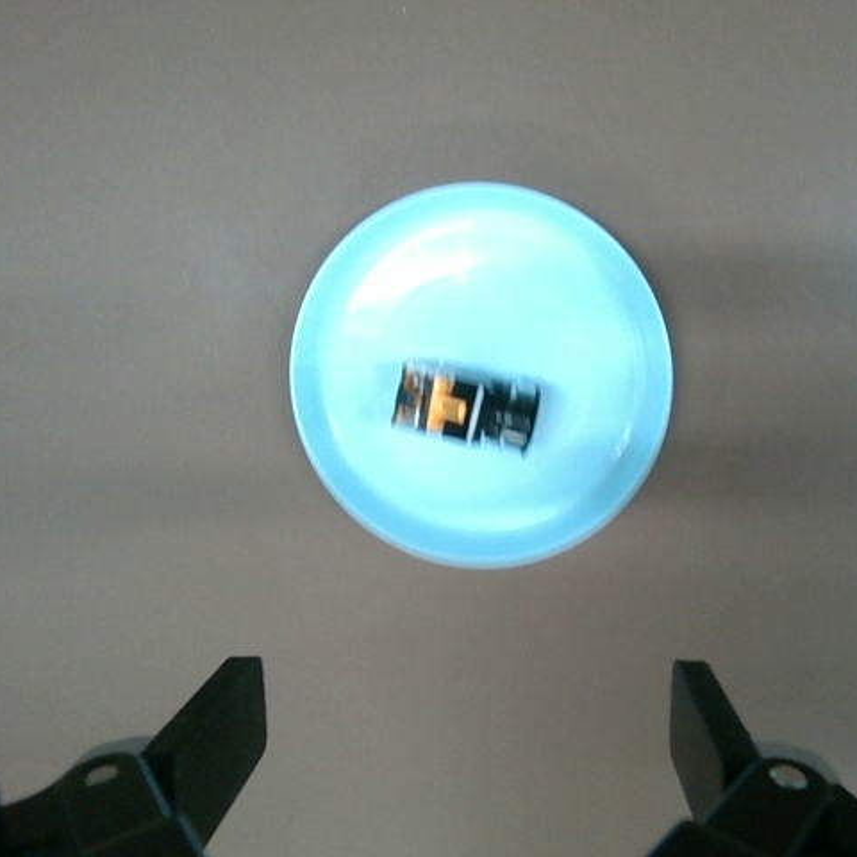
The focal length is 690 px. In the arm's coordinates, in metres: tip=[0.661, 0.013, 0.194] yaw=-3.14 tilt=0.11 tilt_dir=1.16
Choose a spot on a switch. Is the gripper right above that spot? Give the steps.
Switch: pixel (466, 404)
Going straight down, the gripper lands at: (507, 484)
Offset right in the image ≈ -0.016 m
Offset up in the image ≈ 0.047 m
Image right, in the arm's axes = (cos(yaw), sin(yaw)) = (cos(-3.14), sin(-3.14)) = (-1.000, -0.002)
Image up, in the arm's axes = (-sin(yaw), cos(yaw)) = (0.002, -1.000)
Move = offset right * image right + offset up * image up = -0.016 * (-1.000, -0.002) + 0.047 * (0.002, -1.000) = (0.016, -0.047) m
New position = tip + move = (0.661, 0.013) + (0.016, -0.047) = (0.677, -0.034) m
Distance to move = sqrt(0.016^2 + (-0.047)^2) = 0.050 m
Lined up (within 0.02 m)? 0.050 >= 0.02, so no
